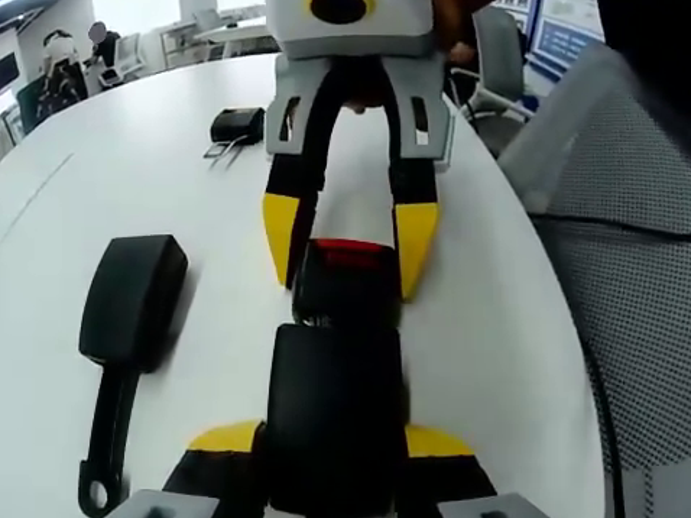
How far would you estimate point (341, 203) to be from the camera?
213mm

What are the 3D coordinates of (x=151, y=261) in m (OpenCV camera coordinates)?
(-0.100, 0.000, 0.135)

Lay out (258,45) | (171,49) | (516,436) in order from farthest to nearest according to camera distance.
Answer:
(171,49) > (258,45) > (516,436)

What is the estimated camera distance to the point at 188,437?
10.7 cm

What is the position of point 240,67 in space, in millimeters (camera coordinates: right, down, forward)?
(-202, -392, 504)

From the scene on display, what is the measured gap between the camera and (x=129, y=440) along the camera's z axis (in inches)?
3.94

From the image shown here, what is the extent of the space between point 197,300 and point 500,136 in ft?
3.58

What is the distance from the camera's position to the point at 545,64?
1.31 metres

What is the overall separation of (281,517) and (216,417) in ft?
0.18

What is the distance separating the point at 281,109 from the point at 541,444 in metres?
0.23

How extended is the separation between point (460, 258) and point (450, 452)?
0.13 metres

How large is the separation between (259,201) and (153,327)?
0.12 meters

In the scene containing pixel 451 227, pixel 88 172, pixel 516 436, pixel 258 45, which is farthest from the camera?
pixel 258 45

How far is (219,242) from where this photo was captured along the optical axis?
184mm

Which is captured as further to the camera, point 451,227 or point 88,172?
point 88,172

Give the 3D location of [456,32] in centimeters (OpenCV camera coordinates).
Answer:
(6.8, -13.6, 13.7)

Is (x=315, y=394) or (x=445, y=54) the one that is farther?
(x=445, y=54)

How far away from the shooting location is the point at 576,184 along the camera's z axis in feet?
0.64

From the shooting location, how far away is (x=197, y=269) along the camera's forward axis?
169 millimetres

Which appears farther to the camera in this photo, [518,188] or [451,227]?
[518,188]

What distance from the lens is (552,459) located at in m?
0.10

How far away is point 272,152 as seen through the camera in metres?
0.15

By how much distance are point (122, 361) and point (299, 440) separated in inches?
3.73
